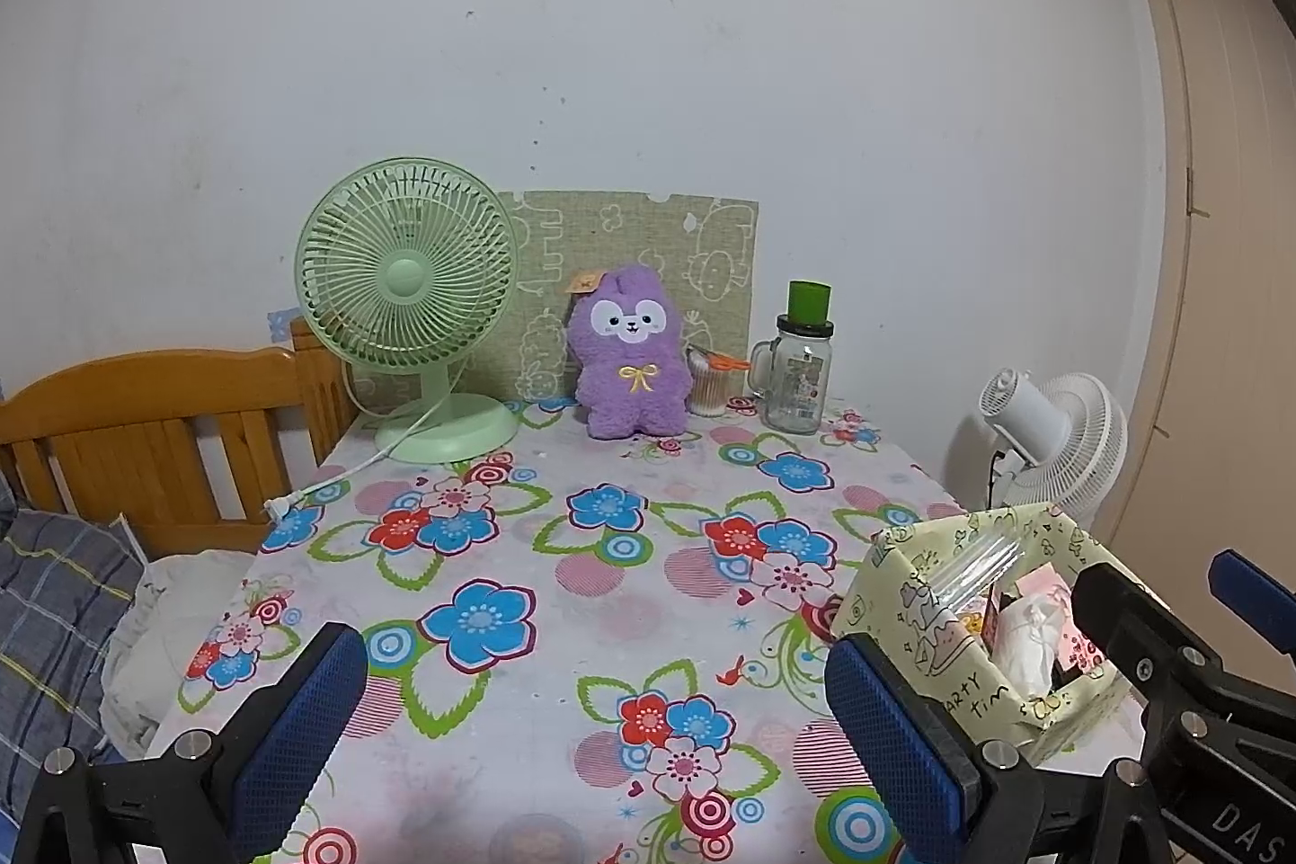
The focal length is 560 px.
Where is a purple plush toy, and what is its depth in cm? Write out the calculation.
Location: (624, 330)
Endpoints: (580, 362), (680, 345)
Apparent size = √((680 − 580)² + (362 − 345)²) = 101 px
Physical size ≈ 12.2 cm
Depth = focal length × physical size ÷ apparent size = 560 × 12.2 ÷ 101 = 67.6 cm
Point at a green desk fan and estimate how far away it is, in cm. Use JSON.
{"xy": [409, 249], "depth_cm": 45.0}
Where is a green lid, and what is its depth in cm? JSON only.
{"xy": [809, 298], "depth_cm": 59.8}
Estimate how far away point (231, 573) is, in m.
0.52
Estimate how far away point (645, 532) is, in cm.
47.6
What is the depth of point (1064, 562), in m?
0.30
